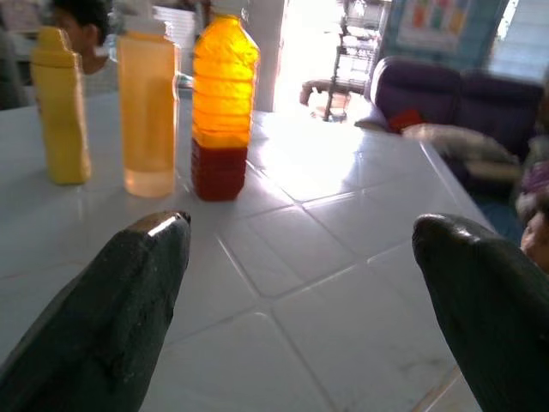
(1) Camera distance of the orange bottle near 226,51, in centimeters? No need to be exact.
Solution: approximately 33 centimeters
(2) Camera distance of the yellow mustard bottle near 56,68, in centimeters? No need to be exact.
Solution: approximately 33 centimeters
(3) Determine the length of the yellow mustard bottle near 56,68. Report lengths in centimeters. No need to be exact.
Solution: approximately 15 centimeters
